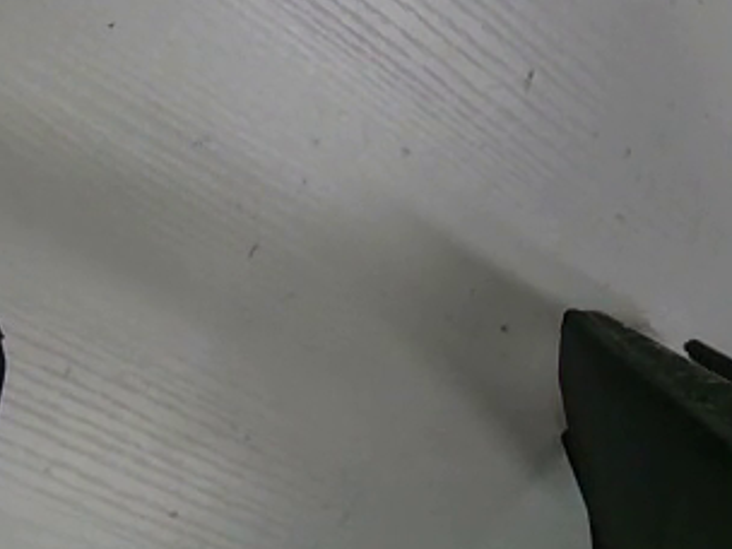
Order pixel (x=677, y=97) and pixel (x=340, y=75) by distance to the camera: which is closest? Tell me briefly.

Should be pixel (x=340, y=75).

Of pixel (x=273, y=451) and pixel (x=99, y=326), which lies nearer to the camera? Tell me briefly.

Pixel (x=99, y=326) is the nearer one.

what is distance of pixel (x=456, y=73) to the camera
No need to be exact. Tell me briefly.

It's about 24 cm away.

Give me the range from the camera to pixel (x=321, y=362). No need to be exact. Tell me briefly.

It's about 26 cm away.

